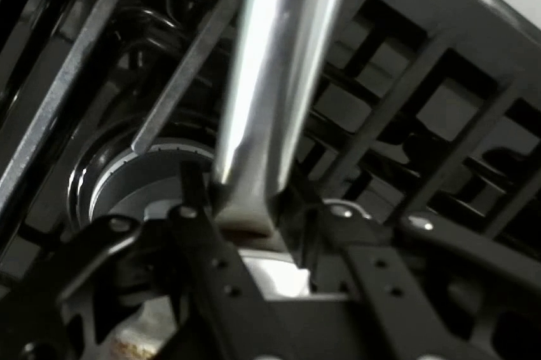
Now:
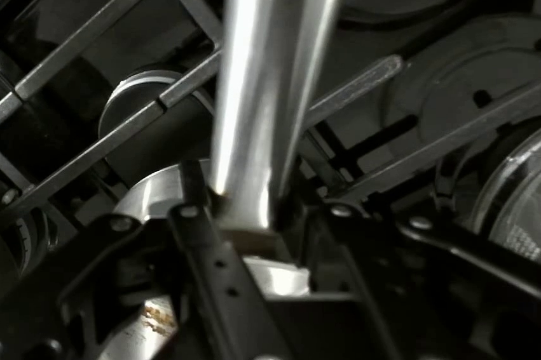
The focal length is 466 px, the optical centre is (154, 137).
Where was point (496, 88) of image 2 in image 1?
hidden
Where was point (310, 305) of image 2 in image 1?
on the gripper
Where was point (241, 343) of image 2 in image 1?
on the gripper
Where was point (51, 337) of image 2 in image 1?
on the gripper
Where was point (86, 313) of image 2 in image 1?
on the gripper
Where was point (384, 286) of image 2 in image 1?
on the gripper
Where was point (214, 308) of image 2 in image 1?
on the gripper
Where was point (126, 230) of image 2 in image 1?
on the gripper
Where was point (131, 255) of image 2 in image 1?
on the gripper
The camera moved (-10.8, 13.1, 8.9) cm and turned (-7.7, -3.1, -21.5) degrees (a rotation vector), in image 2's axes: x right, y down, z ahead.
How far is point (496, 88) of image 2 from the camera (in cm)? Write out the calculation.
Same point in image 1: hidden, so can't triangulate
Depth: about 33.6 cm
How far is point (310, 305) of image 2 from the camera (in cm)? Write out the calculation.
Same point in image 1: it moves with the camera, so can't triangulate
Depth: about 9.5 cm
